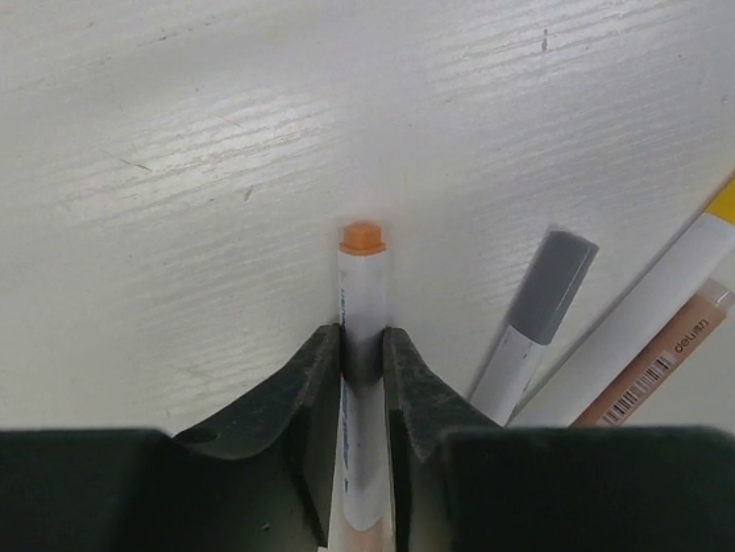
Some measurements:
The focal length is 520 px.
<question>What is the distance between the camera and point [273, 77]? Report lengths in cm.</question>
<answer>approx. 13.2 cm</answer>
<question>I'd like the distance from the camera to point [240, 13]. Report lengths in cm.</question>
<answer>approx. 12.8 cm</answer>
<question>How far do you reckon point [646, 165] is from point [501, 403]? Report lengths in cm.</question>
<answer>approx. 7.6 cm</answer>
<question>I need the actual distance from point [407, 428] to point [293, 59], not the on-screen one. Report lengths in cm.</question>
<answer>approx. 9.7 cm</answer>
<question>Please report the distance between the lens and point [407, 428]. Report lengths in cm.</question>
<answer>approx. 7.7 cm</answer>
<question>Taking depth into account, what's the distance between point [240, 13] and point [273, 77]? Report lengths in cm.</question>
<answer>approx. 1.7 cm</answer>
